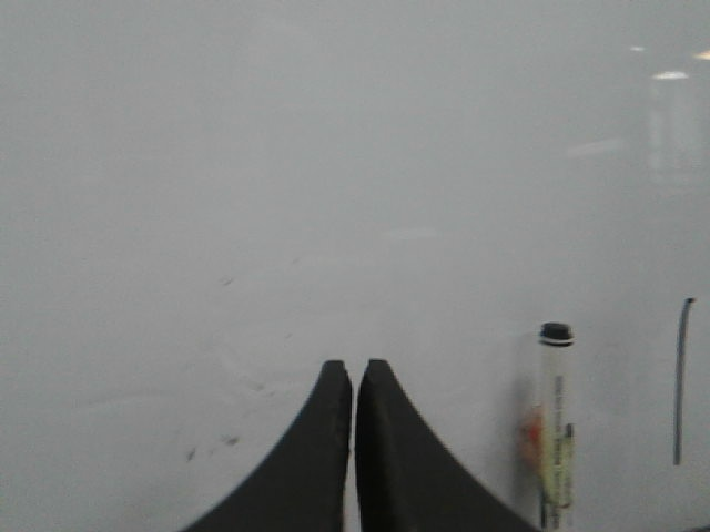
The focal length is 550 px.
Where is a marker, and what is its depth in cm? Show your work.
Location: (556, 335)
Opposite edges: (542, 427), (572, 427)
Span in pixels = 572 − 542 = 30 px
Actual span ≈ 1.5 cm
Depth = focal length × actual span ÷ span in pixels = 550 × 1.5 ÷ 30 = 27.5 cm
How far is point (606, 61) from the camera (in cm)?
28.4
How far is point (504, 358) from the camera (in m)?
0.281
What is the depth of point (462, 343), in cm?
27.1
